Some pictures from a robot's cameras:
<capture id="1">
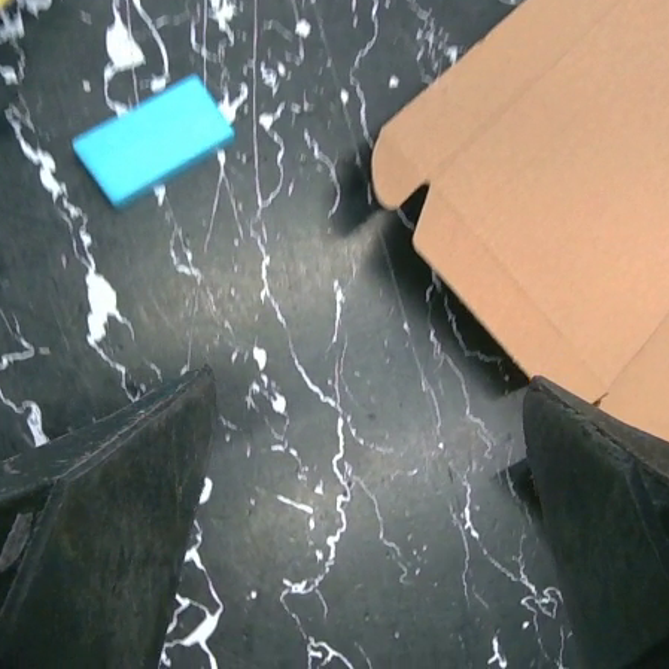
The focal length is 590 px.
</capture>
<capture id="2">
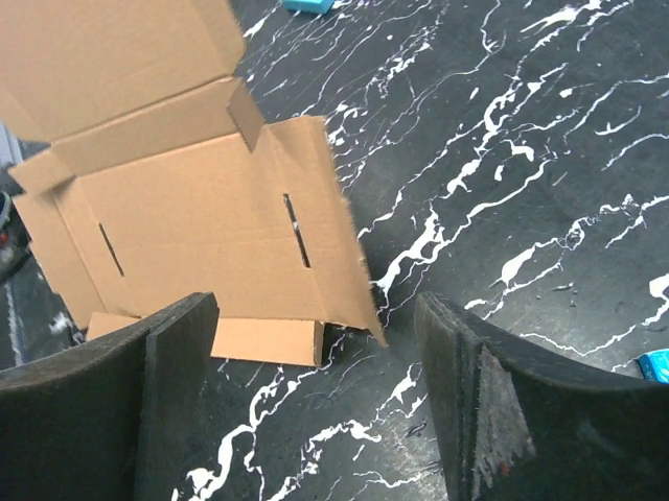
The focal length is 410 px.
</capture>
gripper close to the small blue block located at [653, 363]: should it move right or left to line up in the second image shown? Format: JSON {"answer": "right"}
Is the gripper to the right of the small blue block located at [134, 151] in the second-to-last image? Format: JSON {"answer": true}
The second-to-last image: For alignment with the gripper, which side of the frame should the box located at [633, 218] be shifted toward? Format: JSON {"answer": "left"}
